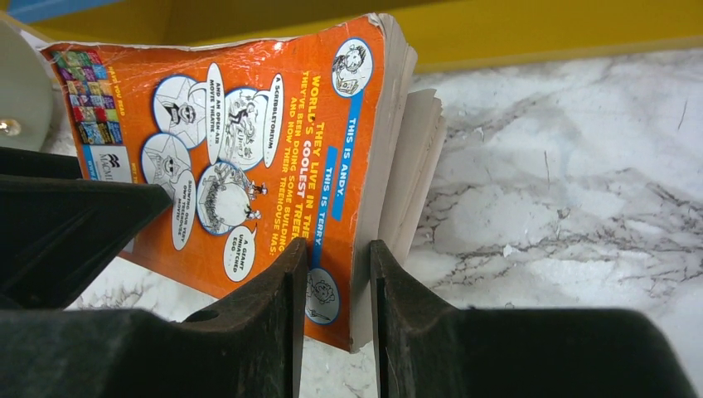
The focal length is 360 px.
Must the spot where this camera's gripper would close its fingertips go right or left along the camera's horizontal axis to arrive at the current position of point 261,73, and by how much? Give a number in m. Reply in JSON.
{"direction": "left", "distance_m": 0.036}

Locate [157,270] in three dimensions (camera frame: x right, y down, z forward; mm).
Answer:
(-112, 39, 203)

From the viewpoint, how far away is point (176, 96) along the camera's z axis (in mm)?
188

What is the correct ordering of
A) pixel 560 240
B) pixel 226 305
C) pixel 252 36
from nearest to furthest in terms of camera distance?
1. pixel 226 305
2. pixel 560 240
3. pixel 252 36

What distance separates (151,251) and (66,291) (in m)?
0.046

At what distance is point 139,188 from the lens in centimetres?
18.4

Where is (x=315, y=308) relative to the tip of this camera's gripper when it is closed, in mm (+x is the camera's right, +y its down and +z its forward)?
(-9, 25, -4)

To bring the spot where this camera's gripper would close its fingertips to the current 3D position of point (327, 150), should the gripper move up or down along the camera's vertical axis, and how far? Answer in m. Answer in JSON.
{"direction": "up", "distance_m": 0.039}

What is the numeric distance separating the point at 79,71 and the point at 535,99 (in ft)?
0.951

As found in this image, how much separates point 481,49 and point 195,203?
0.230 metres

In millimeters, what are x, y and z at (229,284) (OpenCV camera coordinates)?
(-61, 40, 173)

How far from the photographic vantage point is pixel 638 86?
237 millimetres

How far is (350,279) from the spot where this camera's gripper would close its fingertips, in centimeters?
1.7

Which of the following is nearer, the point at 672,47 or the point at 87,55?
the point at 87,55

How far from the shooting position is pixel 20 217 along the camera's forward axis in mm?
147

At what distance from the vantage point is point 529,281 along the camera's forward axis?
0.237 meters

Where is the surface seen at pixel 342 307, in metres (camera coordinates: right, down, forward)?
(-0.005, 0.041, 0.140)

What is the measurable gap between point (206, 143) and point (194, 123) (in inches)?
0.50

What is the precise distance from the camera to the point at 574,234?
23.3cm

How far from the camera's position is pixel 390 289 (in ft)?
0.300

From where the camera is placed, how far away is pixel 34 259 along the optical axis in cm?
15.1

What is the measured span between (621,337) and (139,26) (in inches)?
18.79

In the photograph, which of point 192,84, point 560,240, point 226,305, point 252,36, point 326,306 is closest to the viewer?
point 226,305

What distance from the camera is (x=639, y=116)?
0.767ft

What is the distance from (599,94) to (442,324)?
0.274m

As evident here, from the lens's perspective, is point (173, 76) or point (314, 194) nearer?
point (314, 194)

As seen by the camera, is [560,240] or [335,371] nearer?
[560,240]
